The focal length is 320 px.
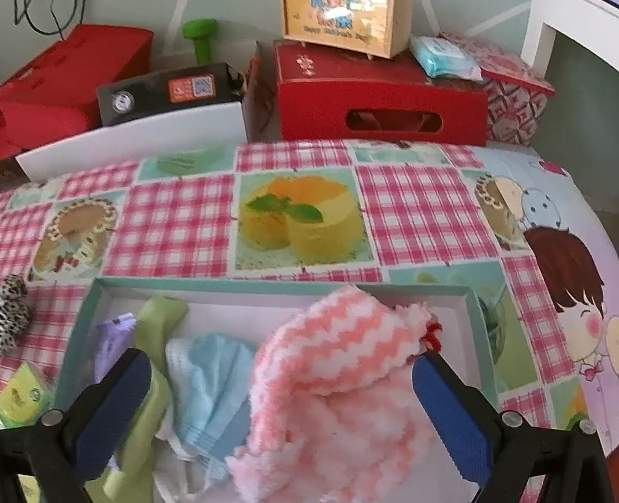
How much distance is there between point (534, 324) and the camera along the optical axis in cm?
21.5

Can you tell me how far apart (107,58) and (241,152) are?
1.092 ft

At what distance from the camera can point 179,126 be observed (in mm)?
353

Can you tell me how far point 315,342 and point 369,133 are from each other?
0.34 m

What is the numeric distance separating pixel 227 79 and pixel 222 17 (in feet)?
0.95

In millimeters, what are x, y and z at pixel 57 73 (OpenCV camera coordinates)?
(-394, -294, 321)

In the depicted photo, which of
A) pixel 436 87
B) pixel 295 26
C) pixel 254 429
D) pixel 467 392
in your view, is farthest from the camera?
pixel 295 26

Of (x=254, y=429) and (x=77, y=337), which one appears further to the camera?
(x=77, y=337)

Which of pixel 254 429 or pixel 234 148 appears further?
pixel 234 148

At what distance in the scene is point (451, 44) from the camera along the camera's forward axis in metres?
0.42

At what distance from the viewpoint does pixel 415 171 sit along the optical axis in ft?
1.04

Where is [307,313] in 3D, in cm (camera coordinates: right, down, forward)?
(-0.1, 3.5, 17.4)

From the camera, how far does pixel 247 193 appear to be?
29.6cm

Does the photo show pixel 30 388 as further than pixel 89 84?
No

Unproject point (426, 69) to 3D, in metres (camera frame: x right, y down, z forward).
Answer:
(0.188, -0.280, 0.407)

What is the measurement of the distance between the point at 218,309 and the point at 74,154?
1.179 ft

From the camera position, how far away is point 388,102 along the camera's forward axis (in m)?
0.40

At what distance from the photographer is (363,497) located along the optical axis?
136 millimetres

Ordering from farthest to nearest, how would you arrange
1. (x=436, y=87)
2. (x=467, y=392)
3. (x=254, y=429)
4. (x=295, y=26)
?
(x=295, y=26) > (x=436, y=87) > (x=254, y=429) > (x=467, y=392)

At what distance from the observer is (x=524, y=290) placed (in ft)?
0.77

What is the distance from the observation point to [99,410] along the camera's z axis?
62mm

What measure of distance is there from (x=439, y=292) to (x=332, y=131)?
0.28 metres

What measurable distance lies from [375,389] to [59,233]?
34.9 cm
